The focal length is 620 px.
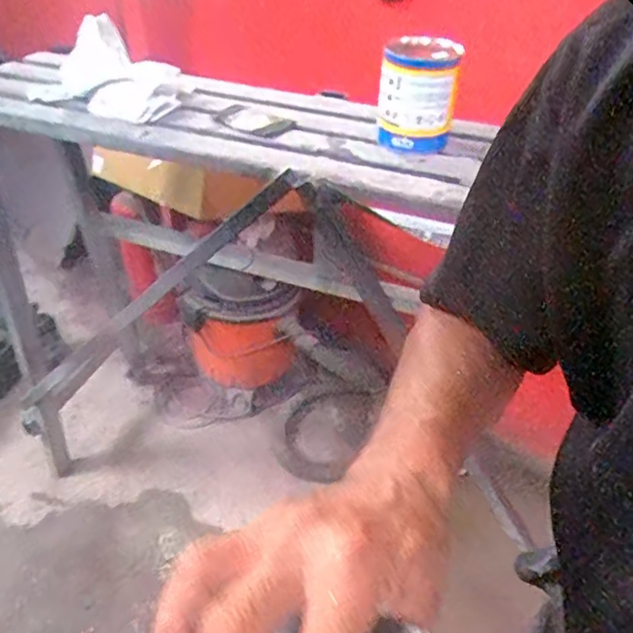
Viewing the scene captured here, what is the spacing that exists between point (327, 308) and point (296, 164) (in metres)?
0.769

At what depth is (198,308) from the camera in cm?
151.7

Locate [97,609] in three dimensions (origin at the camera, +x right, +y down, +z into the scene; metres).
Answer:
(-0.448, 0.598, 1.256)

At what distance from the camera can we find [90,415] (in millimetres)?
1624

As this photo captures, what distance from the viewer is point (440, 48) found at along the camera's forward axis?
835mm

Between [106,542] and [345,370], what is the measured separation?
28.42 inches

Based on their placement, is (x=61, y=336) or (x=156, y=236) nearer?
(x=156, y=236)

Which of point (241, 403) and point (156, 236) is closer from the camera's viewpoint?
point (156, 236)

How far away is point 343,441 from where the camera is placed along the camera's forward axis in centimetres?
161.6

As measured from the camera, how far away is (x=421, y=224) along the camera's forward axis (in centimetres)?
80.3

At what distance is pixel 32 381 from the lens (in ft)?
5.510

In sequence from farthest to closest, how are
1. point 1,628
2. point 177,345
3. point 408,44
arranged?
point 177,345, point 1,628, point 408,44

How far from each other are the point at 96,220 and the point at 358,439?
0.938m

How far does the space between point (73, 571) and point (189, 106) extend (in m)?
0.986

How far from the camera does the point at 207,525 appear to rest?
4.750ft

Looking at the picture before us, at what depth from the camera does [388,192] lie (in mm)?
809

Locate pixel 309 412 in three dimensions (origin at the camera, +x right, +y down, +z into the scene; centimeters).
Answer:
(-1.8, 25.8, 165.0)

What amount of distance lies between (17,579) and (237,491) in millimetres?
499

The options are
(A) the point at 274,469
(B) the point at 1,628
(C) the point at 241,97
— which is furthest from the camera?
(A) the point at 274,469

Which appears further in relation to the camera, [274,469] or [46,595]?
[274,469]

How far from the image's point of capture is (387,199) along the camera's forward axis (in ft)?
2.635

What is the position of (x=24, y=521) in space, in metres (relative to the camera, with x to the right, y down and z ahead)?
(-0.662, 0.465, 1.393)

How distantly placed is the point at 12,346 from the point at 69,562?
0.622 m
